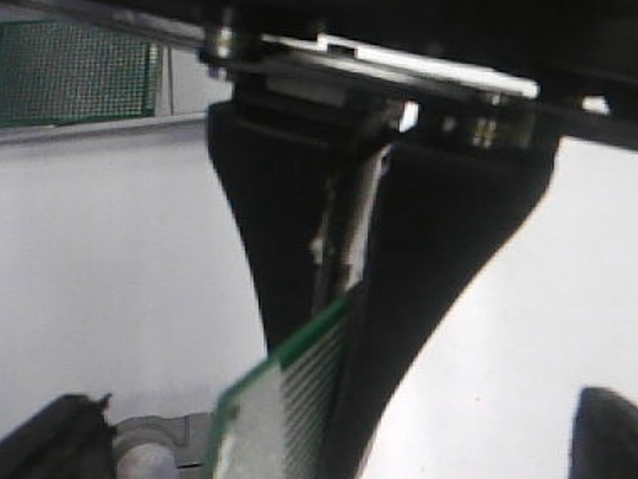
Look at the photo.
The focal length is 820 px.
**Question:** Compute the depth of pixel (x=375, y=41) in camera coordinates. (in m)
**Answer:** 0.116 m.

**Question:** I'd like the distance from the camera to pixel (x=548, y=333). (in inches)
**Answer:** 12.5 in.

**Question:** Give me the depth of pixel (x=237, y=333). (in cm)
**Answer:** 32.5 cm.

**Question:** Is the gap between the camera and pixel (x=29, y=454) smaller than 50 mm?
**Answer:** No.

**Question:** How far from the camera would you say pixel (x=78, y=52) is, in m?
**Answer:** 0.388 m.

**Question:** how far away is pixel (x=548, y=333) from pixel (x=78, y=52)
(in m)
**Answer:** 0.246 m.

